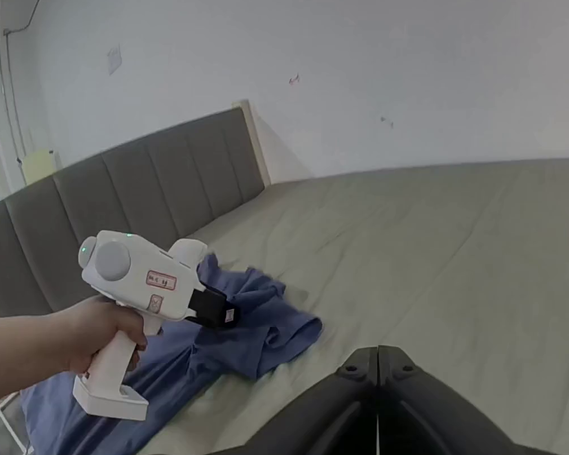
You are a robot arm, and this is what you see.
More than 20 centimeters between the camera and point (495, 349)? yes
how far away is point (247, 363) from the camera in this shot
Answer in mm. 390 millimeters
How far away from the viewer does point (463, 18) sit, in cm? 69.3 centimeters
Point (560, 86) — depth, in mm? 603 millimeters
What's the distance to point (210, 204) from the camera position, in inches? 45.7 inches
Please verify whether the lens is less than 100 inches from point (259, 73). yes
